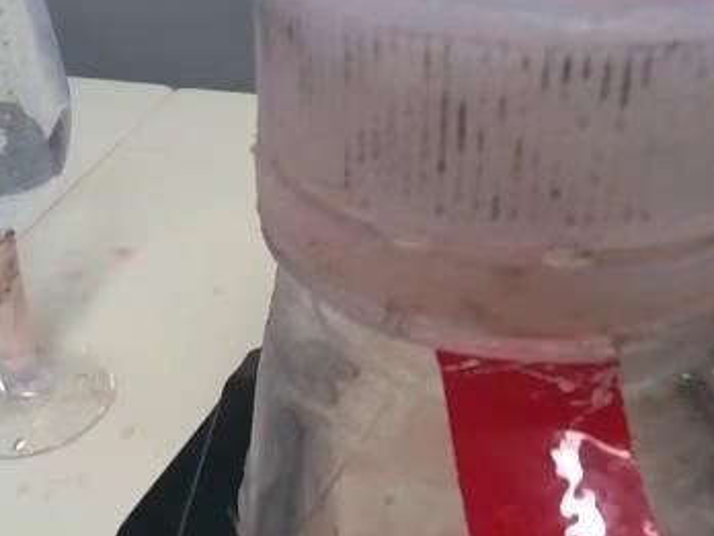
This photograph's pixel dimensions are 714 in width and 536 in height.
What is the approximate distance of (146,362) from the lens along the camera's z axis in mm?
366

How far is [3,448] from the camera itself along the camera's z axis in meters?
0.318

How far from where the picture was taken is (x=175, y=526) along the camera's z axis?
2.59 inches

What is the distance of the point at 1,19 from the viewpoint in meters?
0.248

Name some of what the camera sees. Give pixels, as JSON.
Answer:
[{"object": "bottle", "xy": [546, 399]}]

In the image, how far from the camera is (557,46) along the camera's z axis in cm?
5.6

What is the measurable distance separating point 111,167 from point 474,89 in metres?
0.505

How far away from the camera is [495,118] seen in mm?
57

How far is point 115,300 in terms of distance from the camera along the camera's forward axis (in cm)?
40.5

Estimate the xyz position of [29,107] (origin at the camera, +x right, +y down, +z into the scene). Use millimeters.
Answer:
(-104, -51, 266)

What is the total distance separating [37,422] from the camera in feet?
1.089

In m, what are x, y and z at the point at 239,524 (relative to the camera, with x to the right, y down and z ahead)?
(-0.009, 0.020, 0.064)
